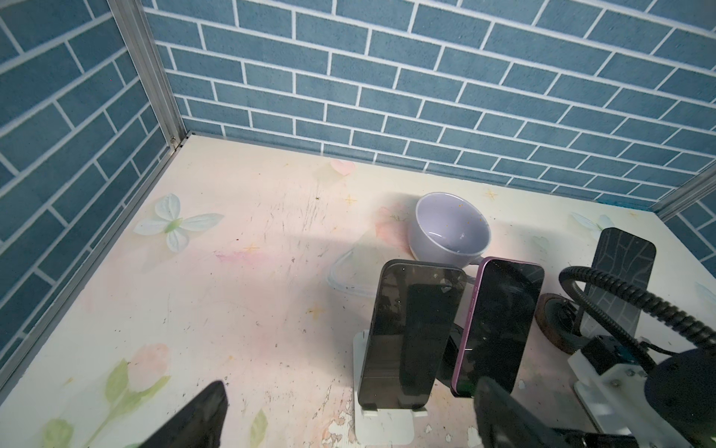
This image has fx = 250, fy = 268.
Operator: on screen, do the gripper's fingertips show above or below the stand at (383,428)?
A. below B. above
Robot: B
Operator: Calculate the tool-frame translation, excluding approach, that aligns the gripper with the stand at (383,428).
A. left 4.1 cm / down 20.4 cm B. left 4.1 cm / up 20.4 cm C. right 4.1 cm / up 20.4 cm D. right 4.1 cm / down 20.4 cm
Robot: D
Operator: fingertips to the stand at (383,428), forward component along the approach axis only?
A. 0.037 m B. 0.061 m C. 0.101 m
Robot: C
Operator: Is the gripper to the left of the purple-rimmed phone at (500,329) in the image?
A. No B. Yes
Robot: B
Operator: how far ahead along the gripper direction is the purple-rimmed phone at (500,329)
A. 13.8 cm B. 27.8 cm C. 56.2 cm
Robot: A
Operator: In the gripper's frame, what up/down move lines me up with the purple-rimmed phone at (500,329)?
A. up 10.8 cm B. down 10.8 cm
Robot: B
